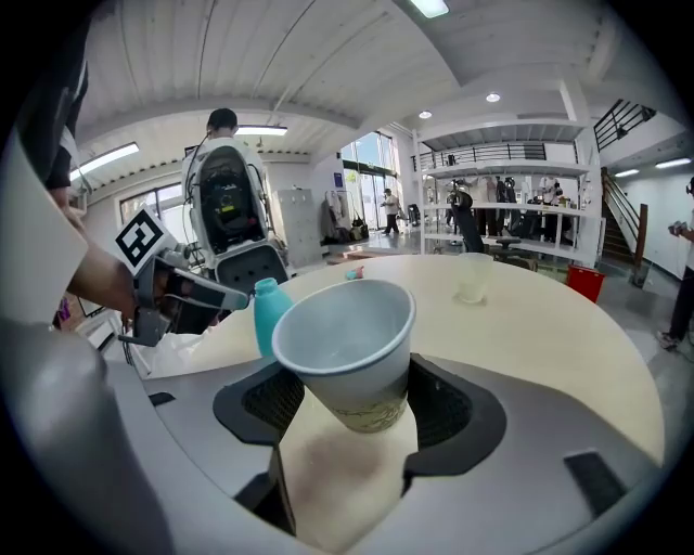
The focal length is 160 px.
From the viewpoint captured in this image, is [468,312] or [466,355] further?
[468,312]

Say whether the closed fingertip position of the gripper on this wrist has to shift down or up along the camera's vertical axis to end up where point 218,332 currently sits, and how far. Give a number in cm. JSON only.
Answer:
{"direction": "down", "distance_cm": 8.4}

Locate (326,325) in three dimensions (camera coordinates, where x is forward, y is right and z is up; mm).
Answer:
(101, -17, -31)

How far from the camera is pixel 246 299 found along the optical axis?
0.19 metres

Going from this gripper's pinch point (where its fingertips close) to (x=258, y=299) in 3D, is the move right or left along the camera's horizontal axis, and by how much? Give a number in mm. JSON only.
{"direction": "left", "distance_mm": 103}

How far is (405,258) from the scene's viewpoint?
0.71 meters

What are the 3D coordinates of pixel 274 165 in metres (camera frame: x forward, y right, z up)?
(3.366, -1.944, 2.752)

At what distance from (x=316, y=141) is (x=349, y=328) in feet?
14.59

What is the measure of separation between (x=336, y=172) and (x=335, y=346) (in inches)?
215.80

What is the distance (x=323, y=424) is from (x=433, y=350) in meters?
0.18

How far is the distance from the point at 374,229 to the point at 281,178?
3.67 m

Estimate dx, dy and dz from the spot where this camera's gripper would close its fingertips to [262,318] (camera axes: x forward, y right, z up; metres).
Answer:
(0.067, -0.098, 0.005)

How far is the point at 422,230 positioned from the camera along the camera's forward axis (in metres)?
1.94

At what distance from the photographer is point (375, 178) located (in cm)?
565.0

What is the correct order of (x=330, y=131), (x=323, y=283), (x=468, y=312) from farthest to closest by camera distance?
(x=330, y=131) → (x=323, y=283) → (x=468, y=312)

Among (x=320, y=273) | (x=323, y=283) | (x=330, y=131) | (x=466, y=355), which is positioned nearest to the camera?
(x=466, y=355)

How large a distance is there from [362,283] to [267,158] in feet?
15.06

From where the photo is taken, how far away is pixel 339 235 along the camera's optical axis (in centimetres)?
462.6

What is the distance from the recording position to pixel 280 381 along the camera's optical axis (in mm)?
68

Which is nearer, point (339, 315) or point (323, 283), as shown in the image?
point (339, 315)

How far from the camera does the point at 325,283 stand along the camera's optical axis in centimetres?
54.7

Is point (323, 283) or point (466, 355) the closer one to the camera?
point (466, 355)

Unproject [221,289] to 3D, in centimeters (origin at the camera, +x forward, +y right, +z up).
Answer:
(15.1, -14.5, -1.5)

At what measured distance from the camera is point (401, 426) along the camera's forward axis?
0.416 ft

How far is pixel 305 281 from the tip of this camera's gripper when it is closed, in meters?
0.52

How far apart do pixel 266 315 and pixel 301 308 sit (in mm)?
107

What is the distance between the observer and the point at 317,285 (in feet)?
1.75
